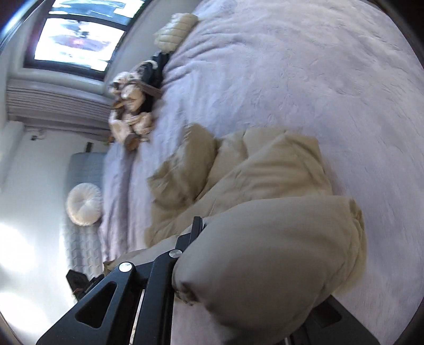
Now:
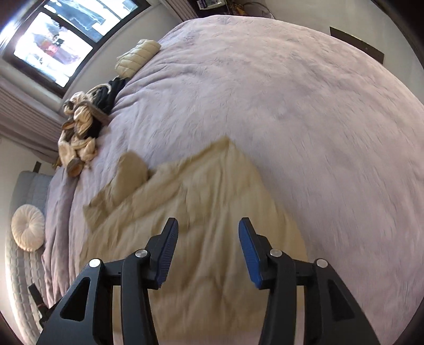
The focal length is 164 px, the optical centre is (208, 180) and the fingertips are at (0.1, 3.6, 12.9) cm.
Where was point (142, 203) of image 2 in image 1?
[214, 172]
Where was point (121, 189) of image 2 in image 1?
[189, 160]
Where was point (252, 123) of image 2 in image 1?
[313, 94]
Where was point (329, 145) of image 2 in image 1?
[383, 122]
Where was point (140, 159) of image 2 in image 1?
[205, 129]
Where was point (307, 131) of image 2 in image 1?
[363, 106]
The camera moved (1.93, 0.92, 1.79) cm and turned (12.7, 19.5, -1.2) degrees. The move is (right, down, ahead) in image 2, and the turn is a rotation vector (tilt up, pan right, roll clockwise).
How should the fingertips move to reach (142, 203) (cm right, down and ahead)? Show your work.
In image 1: (214, 172)
Lens distortion: too large to triangulate
Depth ≈ 22.7 cm
Right of the camera ≈ -9.7 cm
Down from the camera ≈ 3.4 cm
From the fingertips = (right, down, depth) - fingertips = (-9.7, 3.4, 22.7) - (0.1, 3.6, 12.9) = (-9.8, -0.2, 9.8) cm
Is that point where the fingertips would close? no
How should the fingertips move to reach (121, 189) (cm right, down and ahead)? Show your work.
In image 1: (189, 160)
Lens distortion: too large to triangulate
Depth ≈ 26.8 cm
Right of the camera ≈ -15.8 cm
Down from the camera ≈ 1.6 cm
From the fingertips = (right, down, depth) - fingertips = (-15.8, 1.6, 26.8) - (0.1, 3.6, 12.9) = (-15.9, -2.0, 13.9) cm
Is that point where the fingertips would close? no
